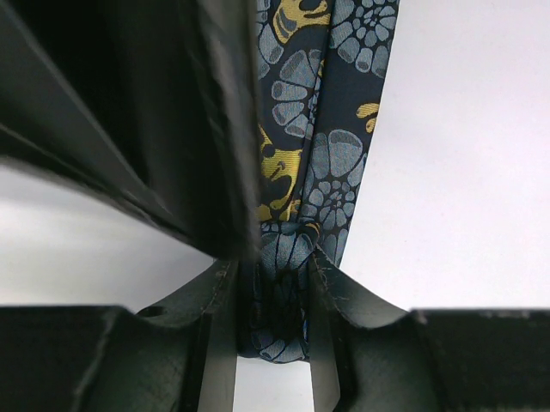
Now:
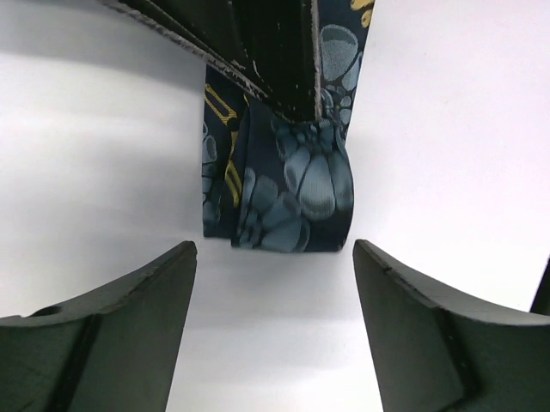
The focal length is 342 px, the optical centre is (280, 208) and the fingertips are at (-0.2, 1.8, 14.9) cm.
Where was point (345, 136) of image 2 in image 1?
[347, 227]
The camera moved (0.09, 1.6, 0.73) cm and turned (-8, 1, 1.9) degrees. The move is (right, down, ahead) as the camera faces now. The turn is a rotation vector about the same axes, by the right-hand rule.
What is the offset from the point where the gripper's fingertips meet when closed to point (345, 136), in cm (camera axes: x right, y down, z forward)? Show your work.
In image 1: (347, 227)
Lens distortion: small
With the camera's turn undone = (347, 227) rotated by (8, -1, -1.9) degrees = (341, 177)
Shift in y = 177 − 136 = 41 px
Pixels from centre = 177 − 208 = -31 px
Depth = (focal length × move down − pixels from centre × move ahead) / shift = (342 × 1.6 − (-31) × 0.73) / 41 = (547.2 − (-22.63)) / 41 = 569.83 / 41 = 13.9 cm
Right of the camera = (x − centre x) × depth / focal length = (345 − 280) × 13.9 / 342 = 2.6 cm
Down from the camera = (y − centre y) × depth / focal length = (136 − 208) × 13.9 / 342 = -2.9 cm
From the fingertips = (right, down, depth) − fingertips = (2.6, -2.9, 13.9) − (-0.2, 1.8, 14.9) = (2.8, -4.7, -1.0) cm
Between the fingers? no
